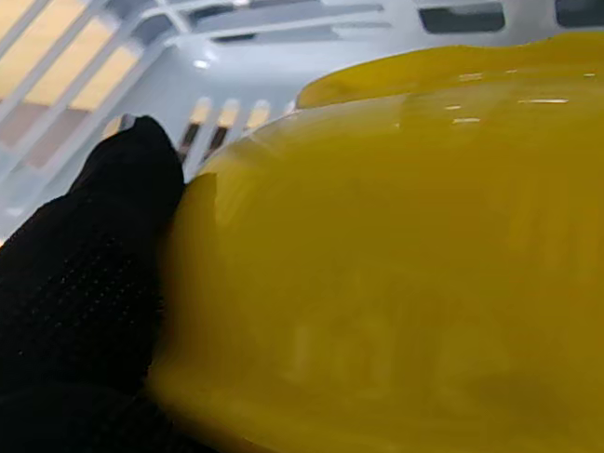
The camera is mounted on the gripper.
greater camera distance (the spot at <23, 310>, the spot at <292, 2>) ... The spot at <292, 2>.
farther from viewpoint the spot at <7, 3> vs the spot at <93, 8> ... The spot at <7, 3>.
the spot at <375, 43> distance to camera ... 23.4 cm.
